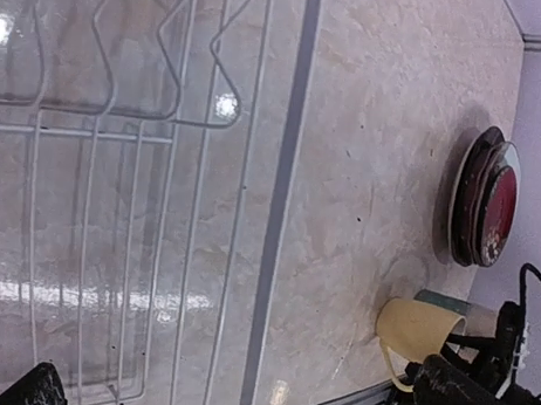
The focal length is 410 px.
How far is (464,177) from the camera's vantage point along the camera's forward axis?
537mm

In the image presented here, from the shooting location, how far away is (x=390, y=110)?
428 millimetres

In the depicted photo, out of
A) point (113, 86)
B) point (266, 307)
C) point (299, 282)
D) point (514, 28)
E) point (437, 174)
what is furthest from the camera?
point (514, 28)

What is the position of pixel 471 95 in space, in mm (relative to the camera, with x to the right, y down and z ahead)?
(313, -160, 575)

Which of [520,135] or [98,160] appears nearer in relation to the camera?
[98,160]

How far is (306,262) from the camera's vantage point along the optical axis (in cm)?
39.1

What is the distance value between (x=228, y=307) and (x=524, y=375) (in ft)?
2.449

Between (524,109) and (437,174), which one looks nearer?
(437,174)

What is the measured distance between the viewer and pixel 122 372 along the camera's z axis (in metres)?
0.283

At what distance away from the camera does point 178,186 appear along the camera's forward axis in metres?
0.279

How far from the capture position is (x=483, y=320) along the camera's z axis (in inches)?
19.75

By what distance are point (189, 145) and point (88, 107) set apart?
0.250 feet

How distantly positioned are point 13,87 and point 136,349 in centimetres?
20.3

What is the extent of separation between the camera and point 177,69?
25.7 cm

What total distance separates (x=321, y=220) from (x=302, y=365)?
0.169 meters

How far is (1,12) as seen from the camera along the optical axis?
0.175 metres

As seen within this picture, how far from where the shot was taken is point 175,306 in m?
0.301

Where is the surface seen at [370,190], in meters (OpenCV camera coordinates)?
(0.107, -0.013, 0.434)

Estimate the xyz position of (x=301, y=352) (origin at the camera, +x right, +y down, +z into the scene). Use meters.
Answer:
(0.035, 0.161, 0.425)

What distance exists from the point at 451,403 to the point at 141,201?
0.226 metres

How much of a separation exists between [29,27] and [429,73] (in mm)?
442

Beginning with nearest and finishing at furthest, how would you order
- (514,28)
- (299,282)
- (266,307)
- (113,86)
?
(113,86), (266,307), (299,282), (514,28)

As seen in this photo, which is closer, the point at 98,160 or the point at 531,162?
the point at 98,160
